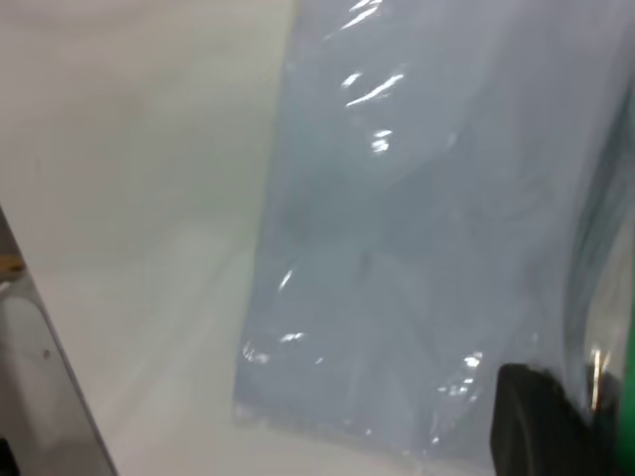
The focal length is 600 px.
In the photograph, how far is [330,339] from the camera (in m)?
0.27

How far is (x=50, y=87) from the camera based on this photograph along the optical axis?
342mm

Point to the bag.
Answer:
(428, 227)

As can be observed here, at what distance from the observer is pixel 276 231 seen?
0.29 meters

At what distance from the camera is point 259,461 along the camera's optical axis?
28.6cm

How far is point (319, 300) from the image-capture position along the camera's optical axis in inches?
10.84

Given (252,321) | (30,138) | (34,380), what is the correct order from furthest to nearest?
(34,380) → (30,138) → (252,321)

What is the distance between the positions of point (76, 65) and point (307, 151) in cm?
14.9

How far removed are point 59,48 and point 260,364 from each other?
0.696ft

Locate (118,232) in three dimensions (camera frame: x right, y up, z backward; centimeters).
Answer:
(-10.2, 0.6, -32.1)

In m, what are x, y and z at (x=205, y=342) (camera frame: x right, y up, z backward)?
(-0.053, -0.049, -0.299)

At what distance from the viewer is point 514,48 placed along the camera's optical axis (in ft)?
0.84

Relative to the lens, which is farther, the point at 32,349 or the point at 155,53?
the point at 32,349

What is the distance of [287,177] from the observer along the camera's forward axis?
0.28 metres

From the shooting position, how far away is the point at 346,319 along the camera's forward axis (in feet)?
0.89

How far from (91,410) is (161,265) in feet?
0.28

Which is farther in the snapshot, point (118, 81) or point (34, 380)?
point (34, 380)

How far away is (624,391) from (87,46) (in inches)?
12.52
